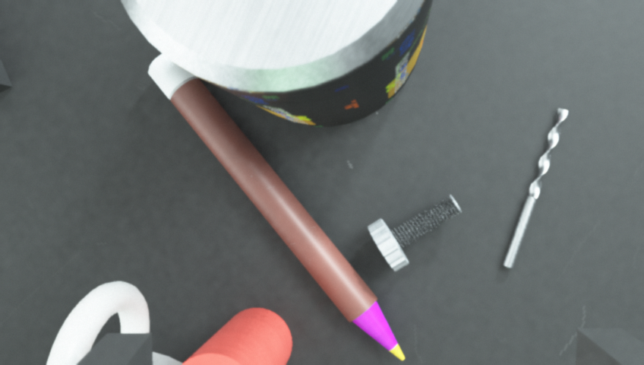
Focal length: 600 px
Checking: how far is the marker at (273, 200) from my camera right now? 0.221 m
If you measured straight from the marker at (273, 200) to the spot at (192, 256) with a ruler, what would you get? 0.044 m
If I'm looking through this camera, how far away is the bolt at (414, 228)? 0.217 m
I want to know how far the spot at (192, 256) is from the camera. 0.239 m
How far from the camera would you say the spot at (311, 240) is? 0.220 m
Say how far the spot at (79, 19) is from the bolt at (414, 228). 0.156 m
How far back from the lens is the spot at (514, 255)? 0.221 m
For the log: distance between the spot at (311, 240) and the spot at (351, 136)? 0.043 m
